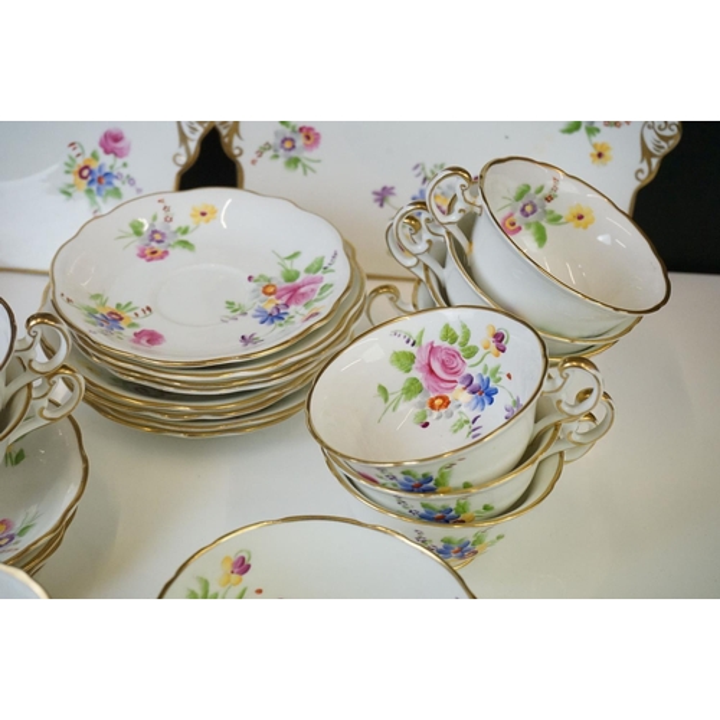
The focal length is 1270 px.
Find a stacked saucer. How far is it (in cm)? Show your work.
Location: (203, 310)
Edge pixels: (65, 321), (362, 293)
Size in the image = sqrt((362 - 65)^2 + (321 - 293)^2) = 298 px
Actual size ≈ 14.1 cm
Distance = focal length * actual size / size in the image = 1270 * 14.1 / 298 = 60.1 cm
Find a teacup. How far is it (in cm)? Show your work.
Location: (445, 393)
Edge pixels: (307, 411), (601, 376)
Size in the image = sqrt((601 - 307)^2 + (411 - 376)^2) = 296 px
Actual size ≈ 12.6 cm
Distance = focal length * actual size / size in the image = 1270 * 12.6 / 296 = 54.1 cm
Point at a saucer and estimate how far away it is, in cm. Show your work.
Location: (313, 565)
Edge pixels: (183, 565), (465, 585)
Size in the image = sqrt((465 - 183)^2 + (585 - 565)^2) = 283 px
Actual size ≈ 10.7 cm
Distance = focal length * actual size / size in the image = 1270 * 10.7 / 283 = 48.0 cm
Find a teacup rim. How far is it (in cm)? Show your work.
Location: (447, 452)
Edge pixels: (306, 424), (545, 354)
Size in the image = sqrt((545 - 306)^2 + (424 - 354)^2) = 249 px
Actual size ≈ 9.7 cm
Distance = focal length * actual size / size in the image = 1270 * 9.7 / 249 = 49.5 cm
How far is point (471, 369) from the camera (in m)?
0.54
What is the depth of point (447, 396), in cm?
55.2
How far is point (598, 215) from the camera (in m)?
0.59
